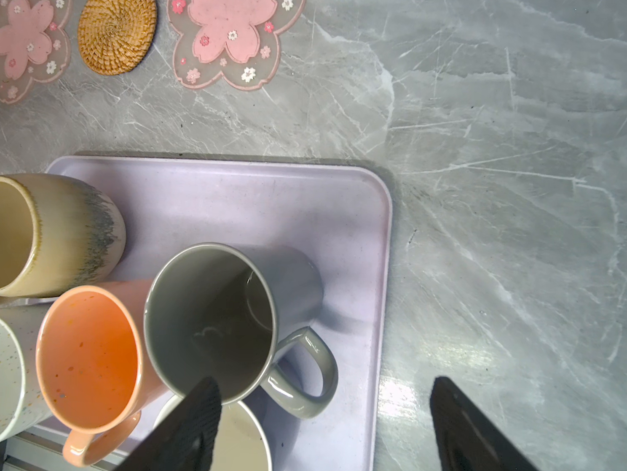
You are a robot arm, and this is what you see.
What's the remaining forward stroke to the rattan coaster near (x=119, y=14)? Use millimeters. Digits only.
323

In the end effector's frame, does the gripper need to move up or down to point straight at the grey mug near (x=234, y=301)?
down

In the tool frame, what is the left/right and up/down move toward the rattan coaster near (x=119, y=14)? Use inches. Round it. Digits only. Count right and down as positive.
-9, -6

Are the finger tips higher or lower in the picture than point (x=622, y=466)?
Higher.

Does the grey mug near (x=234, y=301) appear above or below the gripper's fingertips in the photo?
Above.

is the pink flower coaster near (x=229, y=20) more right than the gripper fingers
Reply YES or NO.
NO.

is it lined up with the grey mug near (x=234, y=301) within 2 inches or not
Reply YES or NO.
NO.

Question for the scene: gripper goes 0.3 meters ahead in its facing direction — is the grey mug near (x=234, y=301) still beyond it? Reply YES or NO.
NO.

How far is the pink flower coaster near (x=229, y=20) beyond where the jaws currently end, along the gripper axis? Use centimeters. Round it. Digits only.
29

